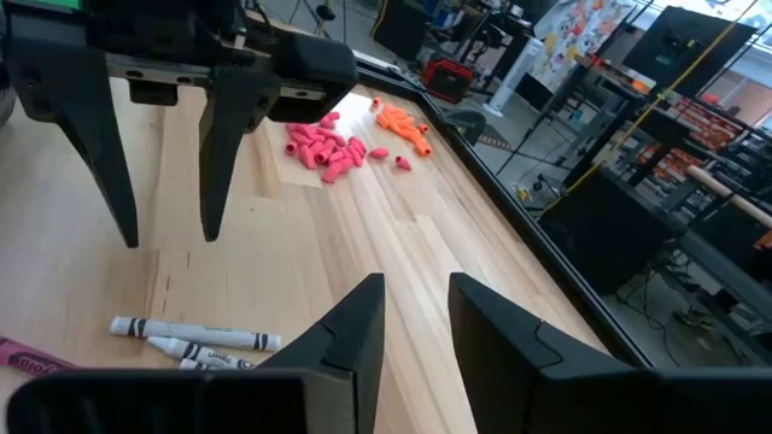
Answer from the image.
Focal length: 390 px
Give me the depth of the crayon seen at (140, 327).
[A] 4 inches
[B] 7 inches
B
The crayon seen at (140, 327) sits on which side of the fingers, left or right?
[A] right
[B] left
B
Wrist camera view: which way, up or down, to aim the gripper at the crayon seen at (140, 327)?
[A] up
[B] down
B
